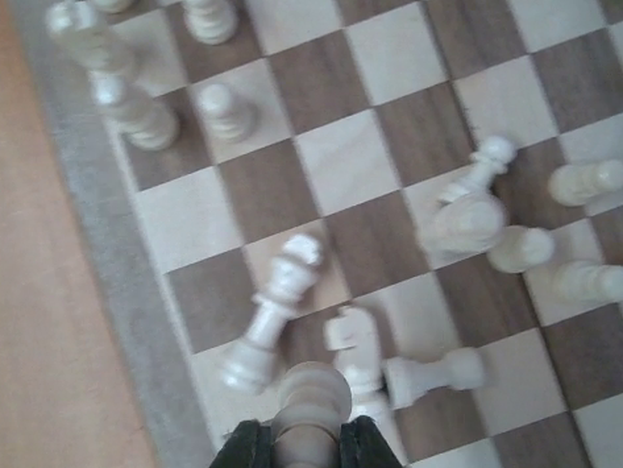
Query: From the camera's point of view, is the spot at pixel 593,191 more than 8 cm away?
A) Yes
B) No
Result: A)
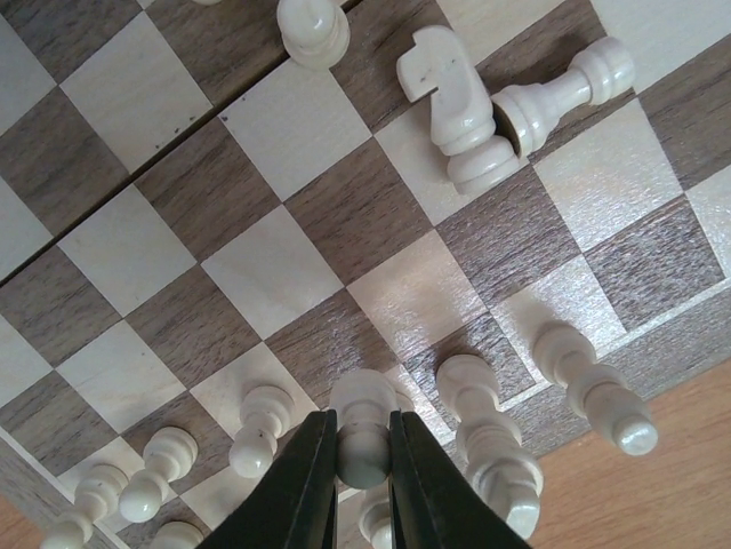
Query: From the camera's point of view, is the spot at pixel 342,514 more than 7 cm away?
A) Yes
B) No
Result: A)
